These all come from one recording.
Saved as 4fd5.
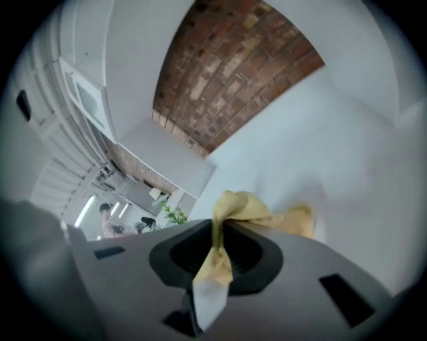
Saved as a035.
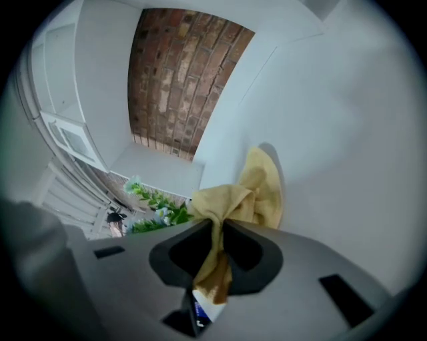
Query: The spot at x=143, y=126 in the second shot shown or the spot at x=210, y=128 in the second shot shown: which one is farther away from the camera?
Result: The spot at x=143, y=126 in the second shot shown.
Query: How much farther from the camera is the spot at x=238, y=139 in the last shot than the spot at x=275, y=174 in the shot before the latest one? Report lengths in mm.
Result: 35mm.
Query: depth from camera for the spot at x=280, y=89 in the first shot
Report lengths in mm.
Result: 277mm.
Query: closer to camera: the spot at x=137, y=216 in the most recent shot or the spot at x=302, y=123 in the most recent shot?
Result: The spot at x=302, y=123 in the most recent shot.
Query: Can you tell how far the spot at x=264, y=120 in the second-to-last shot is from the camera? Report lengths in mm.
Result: 328mm.
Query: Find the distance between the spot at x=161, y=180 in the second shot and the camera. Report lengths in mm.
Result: 489mm.
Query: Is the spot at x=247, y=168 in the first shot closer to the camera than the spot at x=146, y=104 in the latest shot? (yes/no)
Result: Yes.
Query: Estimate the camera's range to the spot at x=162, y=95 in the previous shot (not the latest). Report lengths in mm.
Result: 442mm.
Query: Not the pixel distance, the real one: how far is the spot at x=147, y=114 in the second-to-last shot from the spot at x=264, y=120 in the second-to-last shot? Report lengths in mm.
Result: 588mm.
